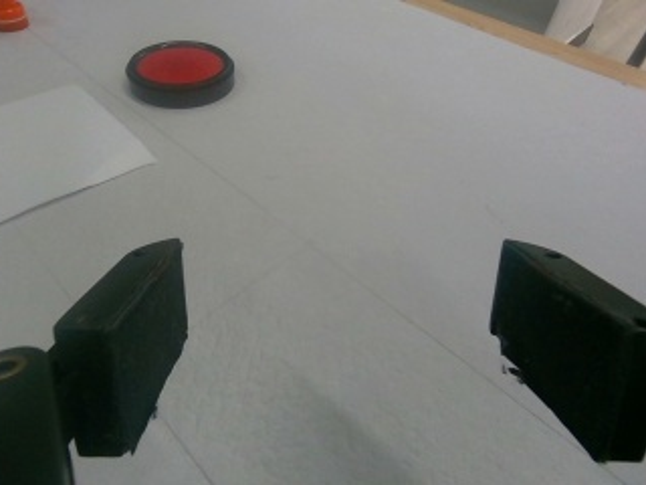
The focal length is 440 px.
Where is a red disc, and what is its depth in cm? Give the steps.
Pixel: (182, 65)
Endpoints: (138, 65), (223, 65)
Apparent size = 223 − 138 = 85 px
Actual size ≈ 5.4 cm
Depth = focal length × actual size / apparent size = 440 × 5.4 / 85 = 28.0 cm
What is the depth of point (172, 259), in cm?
9.0
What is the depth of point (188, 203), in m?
0.21
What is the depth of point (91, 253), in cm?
18.9
